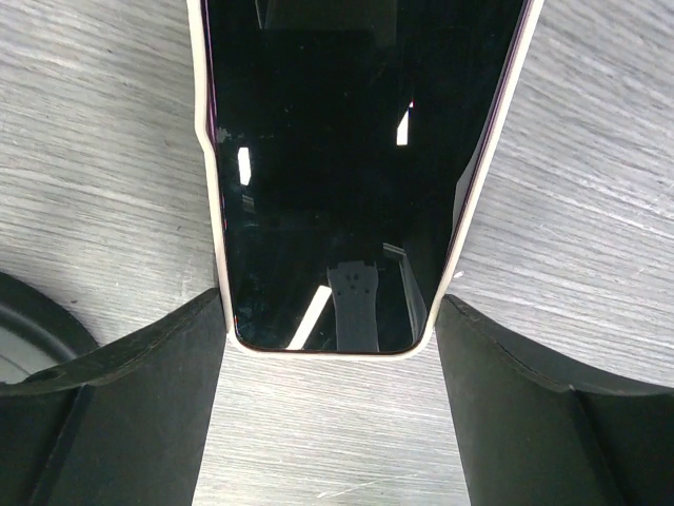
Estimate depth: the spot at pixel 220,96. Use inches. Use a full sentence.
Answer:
Along the camera's viewing axis, the spot at pixel 220,96 is 4.0 in out.
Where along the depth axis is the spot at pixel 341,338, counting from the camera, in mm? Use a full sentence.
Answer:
The estimated depth of the spot at pixel 341,338 from the camera is 153 mm.
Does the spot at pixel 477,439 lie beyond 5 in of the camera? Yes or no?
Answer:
No.
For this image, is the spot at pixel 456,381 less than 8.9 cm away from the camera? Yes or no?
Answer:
No.
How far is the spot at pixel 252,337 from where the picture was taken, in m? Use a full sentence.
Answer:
The distance from the camera to the spot at pixel 252,337 is 0.152 m.
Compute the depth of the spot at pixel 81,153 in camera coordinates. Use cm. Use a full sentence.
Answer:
The spot at pixel 81,153 lies at roughly 11.5 cm from the camera.
